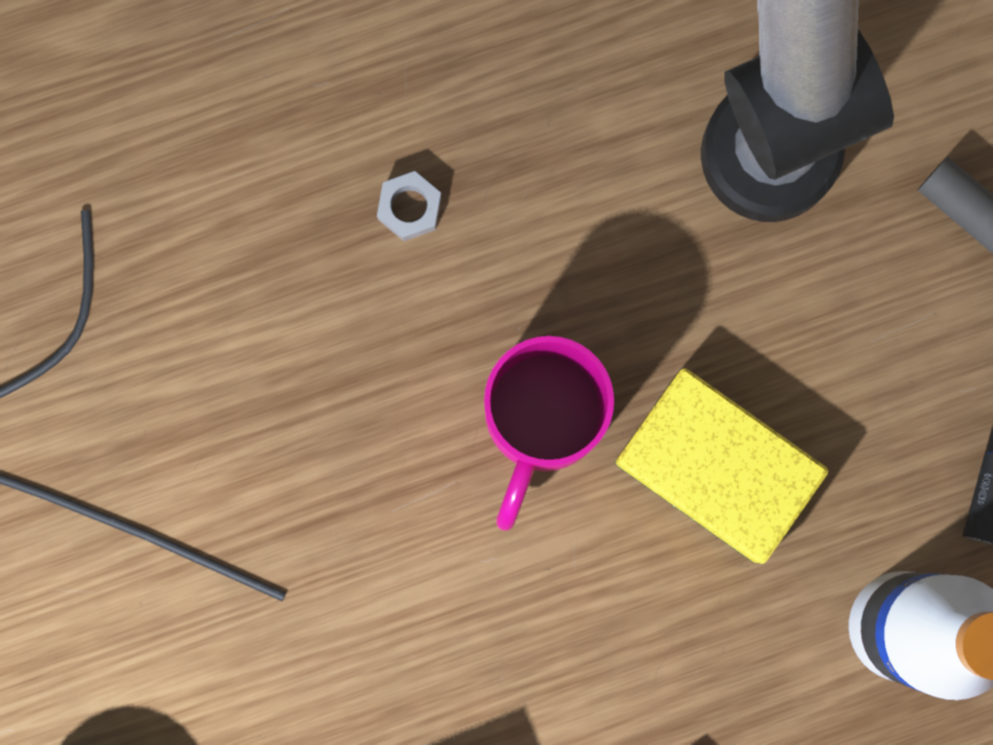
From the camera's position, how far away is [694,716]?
1.242 meters

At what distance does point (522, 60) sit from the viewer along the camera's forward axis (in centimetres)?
126.8

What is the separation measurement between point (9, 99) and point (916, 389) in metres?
0.526

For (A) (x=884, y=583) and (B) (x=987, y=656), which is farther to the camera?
(A) (x=884, y=583)

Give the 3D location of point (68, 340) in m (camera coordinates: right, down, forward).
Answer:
(-0.235, -0.018, 1.252)

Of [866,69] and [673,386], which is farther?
[673,386]

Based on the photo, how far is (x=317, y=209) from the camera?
4.139 feet

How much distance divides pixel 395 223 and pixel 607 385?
0.536 feet

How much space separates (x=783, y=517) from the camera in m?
1.213

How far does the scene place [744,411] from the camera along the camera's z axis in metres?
1.217

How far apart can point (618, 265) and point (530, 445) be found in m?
0.111

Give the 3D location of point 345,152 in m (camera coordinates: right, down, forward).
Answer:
(-0.083, -0.122, 1.264)

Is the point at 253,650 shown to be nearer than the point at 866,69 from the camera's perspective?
No

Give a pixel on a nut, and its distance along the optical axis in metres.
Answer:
(399, 187), 1.245 metres

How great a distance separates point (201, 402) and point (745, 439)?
0.298m

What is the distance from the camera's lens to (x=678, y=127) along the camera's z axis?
1265 millimetres

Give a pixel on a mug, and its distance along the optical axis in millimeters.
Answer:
(545,410), 1250 millimeters

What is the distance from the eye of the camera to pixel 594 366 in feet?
3.842

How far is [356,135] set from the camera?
1.265m
